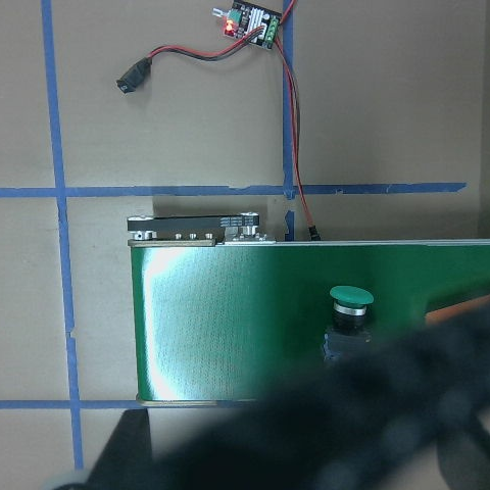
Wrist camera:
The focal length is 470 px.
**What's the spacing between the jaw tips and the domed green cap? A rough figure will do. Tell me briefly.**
The straight-line distance between the gripper tips and the domed green cap is 11 inches.

